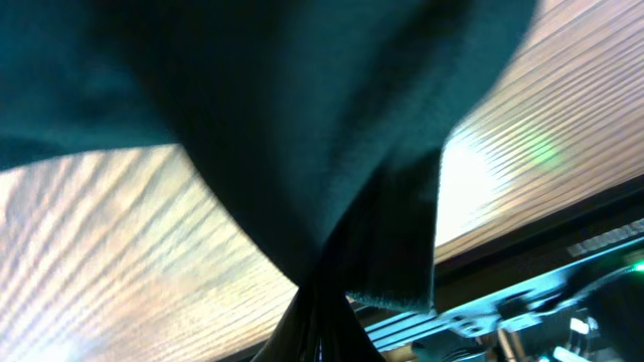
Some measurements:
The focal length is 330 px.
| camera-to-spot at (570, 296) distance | 14.1 centimeters |
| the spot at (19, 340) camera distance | 19.6 centimeters |
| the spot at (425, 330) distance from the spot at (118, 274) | 17.9 centimeters |
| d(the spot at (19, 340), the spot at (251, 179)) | 19.9 centimeters |
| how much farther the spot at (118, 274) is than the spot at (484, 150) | 2.8 centimeters |
